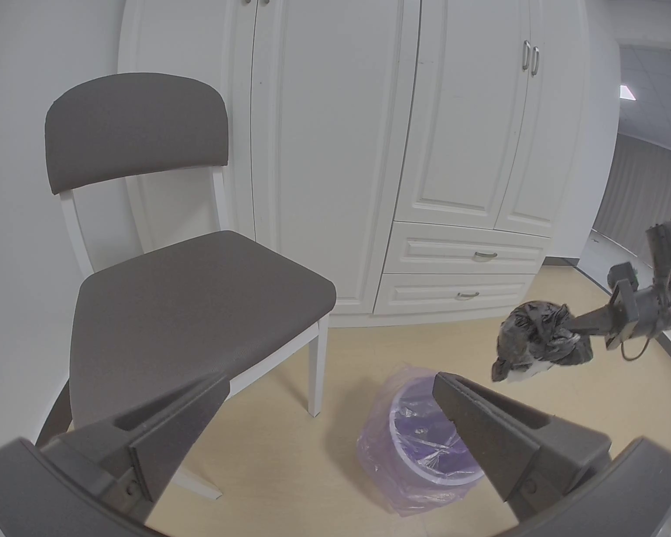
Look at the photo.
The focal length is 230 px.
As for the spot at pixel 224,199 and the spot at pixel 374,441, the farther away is the spot at pixel 224,199.
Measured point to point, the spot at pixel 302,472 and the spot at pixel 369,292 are 22.7in apart.
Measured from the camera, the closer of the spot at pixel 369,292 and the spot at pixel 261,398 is the spot at pixel 261,398.
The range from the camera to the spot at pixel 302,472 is 16.8in.
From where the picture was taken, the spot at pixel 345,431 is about 20.9in away.
